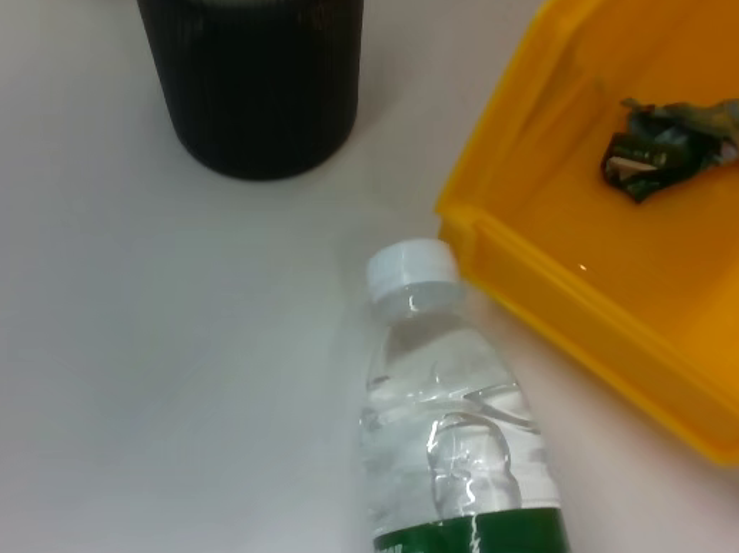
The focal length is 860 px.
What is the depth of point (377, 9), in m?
0.380
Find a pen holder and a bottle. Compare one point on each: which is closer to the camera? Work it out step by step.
Pen holder: at (248, 70), depth ~ 28.7 cm
Bottle: at (468, 498), depth ~ 25.6 cm
Compare the depths: 25.6 < 28.7
Closer: bottle
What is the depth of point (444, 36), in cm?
37.6
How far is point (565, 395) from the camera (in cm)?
31.8
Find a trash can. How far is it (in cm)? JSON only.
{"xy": [655, 284], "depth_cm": 33.1}
